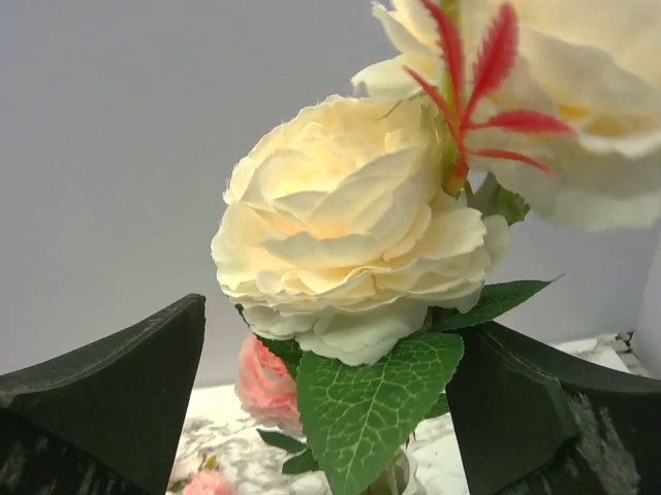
How much distance separates the camera from the point at 453,285?
Answer:
91 millimetres
The point at 362,332 is it farther from camera than the point at 578,99? Answer yes or no.
Answer:
yes
How far away does the point at 600,64 sit from the point where this was shot?
Answer:
70 millimetres
What's the distance to the point at 75,399 from the camera position?
Answer:
75 millimetres
What's the range from the camera to the point at 23,282?
Answer:
618 millimetres
What is the true 3D distance from the point at 362,332 to the point at 23,282?
Answer:
712 millimetres
How far is the point at 133,474 from where the picture was taken?
Answer:
96 millimetres
